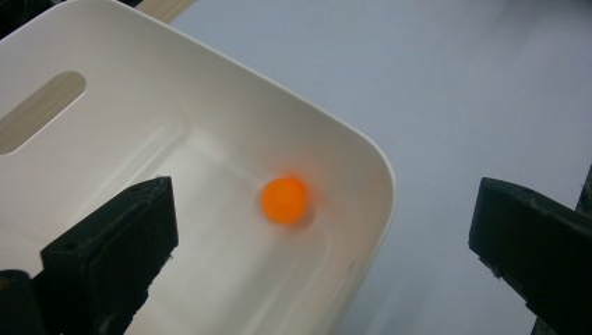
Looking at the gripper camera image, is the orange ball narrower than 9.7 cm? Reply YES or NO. YES
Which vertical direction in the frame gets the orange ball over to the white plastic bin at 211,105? up
